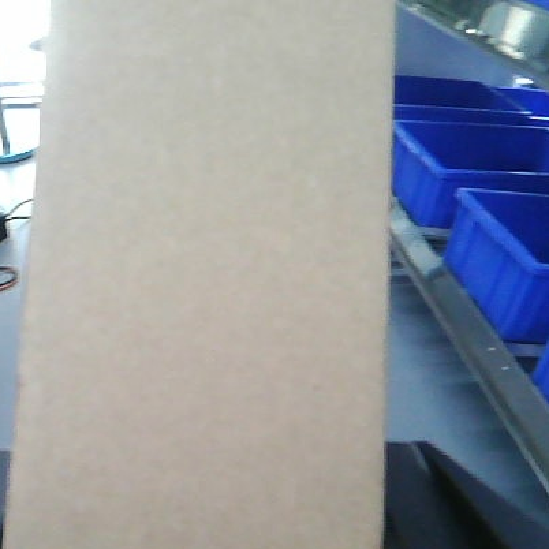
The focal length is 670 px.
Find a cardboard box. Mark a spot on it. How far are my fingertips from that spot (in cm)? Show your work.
Where the fingertips would meet: at (183, 472), depth ≈ 12.0 cm
Cardboard box: at (205, 273), depth ≈ 8.1 cm
Forward = object depth − fingertip depth = 8.1 − 12.0 = -3.9 cm
Right of the fingertips ≈ 0.3 cm
Down from the fingertips ≈ -3.4 cm
Total distance = √(forward² + right² + down²) = √((-3.9)² + 0.3² + (-3.4)²) = 5.2 cm
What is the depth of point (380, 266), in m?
0.08
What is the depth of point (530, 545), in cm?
8.8
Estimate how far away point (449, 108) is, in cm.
197.5
